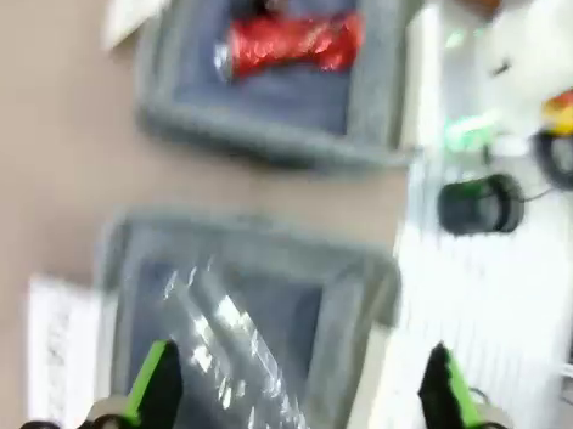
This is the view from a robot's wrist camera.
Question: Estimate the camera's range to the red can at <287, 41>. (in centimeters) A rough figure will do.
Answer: The red can at <287, 41> lies at roughly 37 centimetres from the camera.

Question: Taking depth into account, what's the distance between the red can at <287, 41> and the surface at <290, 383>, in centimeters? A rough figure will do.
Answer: The estimated distance from the surface at <290, 383> to the red can at <287, 41> is 31 centimetres.

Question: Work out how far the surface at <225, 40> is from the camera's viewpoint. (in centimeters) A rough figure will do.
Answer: In this image, the depth of the surface at <225, 40> is roughly 38 centimetres.

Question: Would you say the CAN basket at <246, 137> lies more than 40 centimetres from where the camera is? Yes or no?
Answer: no

